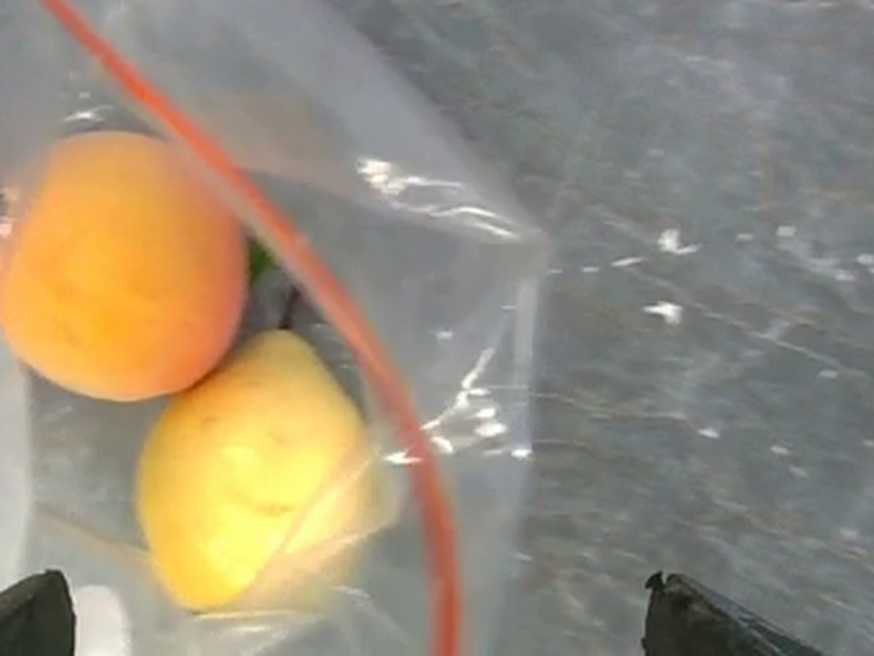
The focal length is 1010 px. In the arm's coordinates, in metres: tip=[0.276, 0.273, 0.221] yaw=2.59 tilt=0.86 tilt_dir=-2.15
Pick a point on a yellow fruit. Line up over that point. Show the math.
Yellow fruit: at (255, 459)
Spot straight below the gripper: (337, 516)
Gap right in the image ≈ -0.023 m
Gap up in the image ≈ 0.016 m
Image right, in the arm's axes = (cos(yaw), sin(yaw)) = (cos(2.59), sin(2.59)) = (-0.852, 0.524)
Image up, in the arm's axes = (-sin(yaw), cos(yaw)) = (-0.524, -0.852)
Move = gap right × image right + gap up × image up = -0.023 × (-0.852, 0.524) + 0.016 × (-0.524, -0.852) = (0.011, -0.026) m
Goal = tip + move = (0.276, 0.273) + (0.011, -0.026) = (0.287, 0.247) m
Length of the move = √(0.011² + (-0.026)²) = 0.028 m
Lined up to begin with (within 0.02 m)? 0.028 ≥ 0.02, so no
